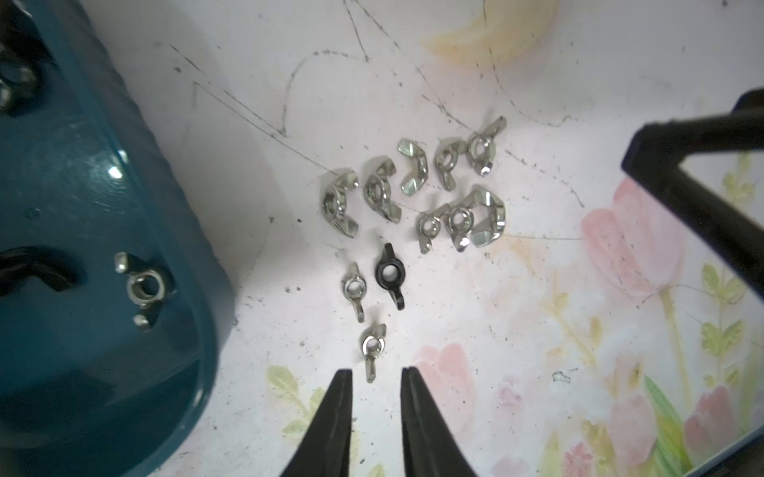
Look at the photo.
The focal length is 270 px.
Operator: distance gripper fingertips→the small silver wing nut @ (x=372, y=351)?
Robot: Roughly 0.088 metres
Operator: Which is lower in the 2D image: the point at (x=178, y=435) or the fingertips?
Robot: The point at (x=178, y=435)
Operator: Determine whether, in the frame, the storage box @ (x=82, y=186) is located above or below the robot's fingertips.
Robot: Above
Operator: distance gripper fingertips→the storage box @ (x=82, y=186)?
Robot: Roughly 0.184 metres
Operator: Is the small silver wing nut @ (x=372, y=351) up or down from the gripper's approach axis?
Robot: Down
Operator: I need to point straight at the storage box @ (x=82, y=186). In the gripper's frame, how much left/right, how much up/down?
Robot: Left: 0.161 metres and up: 0.044 metres
